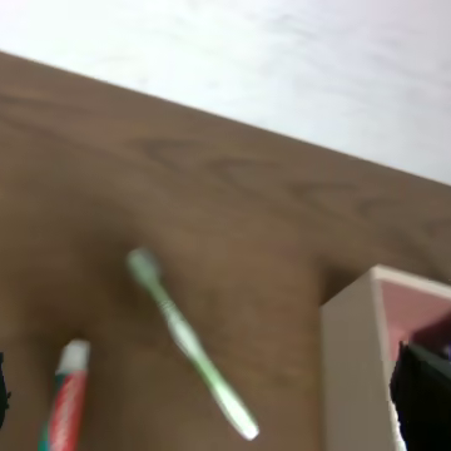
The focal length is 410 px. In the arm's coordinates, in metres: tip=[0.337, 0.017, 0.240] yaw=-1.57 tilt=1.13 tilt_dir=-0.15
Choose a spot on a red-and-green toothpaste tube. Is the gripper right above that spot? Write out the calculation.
Red-and-green toothpaste tube: at (69, 395)
Spot straight below the gripper: below the image
Gap right in the image: about -0.018 m
Gap up in the image: about 0.049 m
Image right, in the arm's axes = (cos(yaw), sin(yaw)) = (cos(-1.57), sin(-1.57)) = (0.001, -1.000)
Image up, in the arm's axes = (-sin(yaw), cos(yaw)) = (1.000, 0.001)
Move = gap right * image right + gap up * image up = -0.018 * (0.001, -1.000) + 0.049 * (1.000, 0.001) = (0.049, 0.018) m
Goal = tip + move = (0.337, 0.017) + (0.049, 0.018) = (0.386, 0.035) m
Distance to move = sqrt(0.049^2 + 0.018^2) = 0.052 m
Lined up (within 0.02 m)? 0.052 >= 0.02, so no
